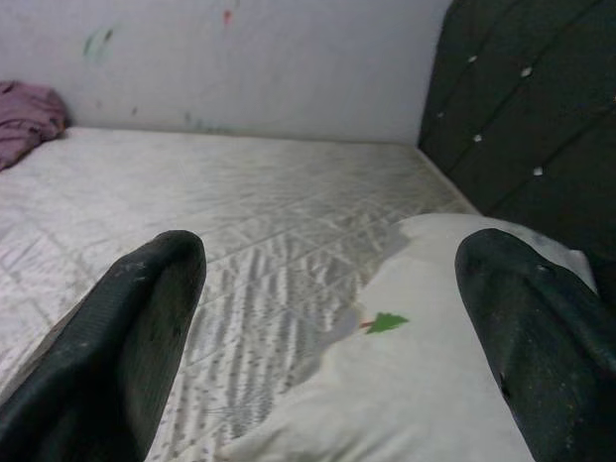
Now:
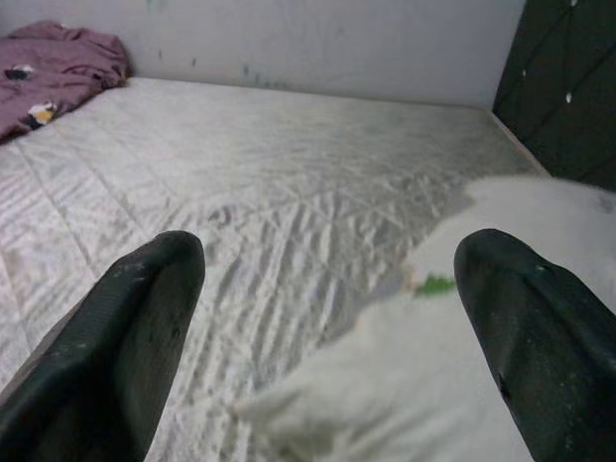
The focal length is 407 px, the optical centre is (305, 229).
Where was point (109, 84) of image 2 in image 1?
[47, 137]
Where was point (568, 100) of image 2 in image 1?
[478, 140]
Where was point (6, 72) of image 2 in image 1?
out of view
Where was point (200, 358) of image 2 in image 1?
[179, 410]
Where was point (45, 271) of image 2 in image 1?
[5, 342]
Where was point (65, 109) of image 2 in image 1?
[3, 166]
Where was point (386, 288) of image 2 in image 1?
[342, 325]
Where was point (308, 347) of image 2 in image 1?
[278, 387]
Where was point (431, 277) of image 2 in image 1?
[380, 312]
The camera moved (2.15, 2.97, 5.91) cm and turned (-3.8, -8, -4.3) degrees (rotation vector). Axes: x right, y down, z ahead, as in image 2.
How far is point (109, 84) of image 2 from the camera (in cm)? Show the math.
In image 1: (47, 137)
Lens distortion: small
Without the rotation = (47, 137) rotated by (3.8, 8, 4.3) degrees = (125, 100)
Disparity in x = 125 - 109 = 16 px
Pixels from centre = 125 - 305 = -180 px
Depth = (focal length * move right - pixels from centre * move ahead) / disparity = (407 * 2.15 - (-180) * 5.91) / 16 = (875.05 - (-1063.8)) / 16 = 1938.85 / 16 = 121.2 cm
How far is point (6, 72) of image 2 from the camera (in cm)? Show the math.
In image 1: out of view, so can't triangulate
Depth ~ 114.1 cm
